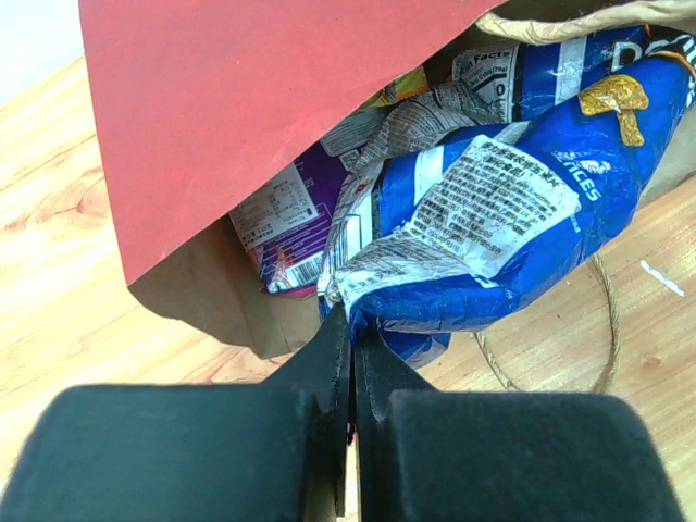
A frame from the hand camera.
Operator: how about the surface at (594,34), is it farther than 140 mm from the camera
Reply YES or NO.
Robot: YES
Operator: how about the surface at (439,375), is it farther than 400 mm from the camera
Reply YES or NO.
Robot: NO
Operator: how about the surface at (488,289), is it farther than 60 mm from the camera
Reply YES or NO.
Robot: YES
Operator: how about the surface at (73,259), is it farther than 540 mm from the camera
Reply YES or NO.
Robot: NO
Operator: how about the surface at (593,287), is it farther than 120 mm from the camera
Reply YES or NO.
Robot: YES
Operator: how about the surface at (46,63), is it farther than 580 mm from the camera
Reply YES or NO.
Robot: NO
